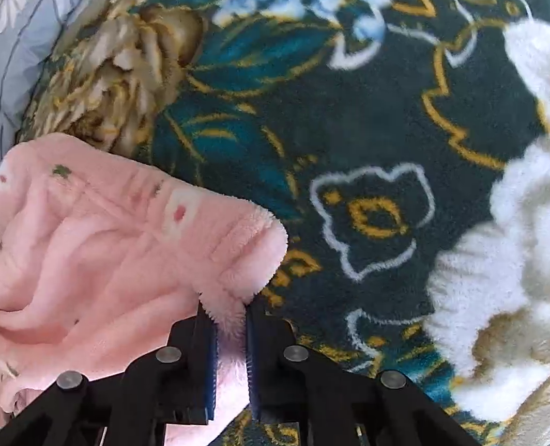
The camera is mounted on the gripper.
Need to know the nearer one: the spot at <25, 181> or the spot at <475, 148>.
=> spot at <475, 148>
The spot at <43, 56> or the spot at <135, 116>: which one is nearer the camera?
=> spot at <135, 116>
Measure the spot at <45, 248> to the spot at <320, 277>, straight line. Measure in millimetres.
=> 180
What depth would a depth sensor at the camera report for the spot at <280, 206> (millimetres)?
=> 156
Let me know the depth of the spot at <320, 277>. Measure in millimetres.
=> 146
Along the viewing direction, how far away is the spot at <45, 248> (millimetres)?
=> 176
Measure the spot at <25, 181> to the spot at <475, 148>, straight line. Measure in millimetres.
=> 280
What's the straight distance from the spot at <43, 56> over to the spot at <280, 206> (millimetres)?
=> 354
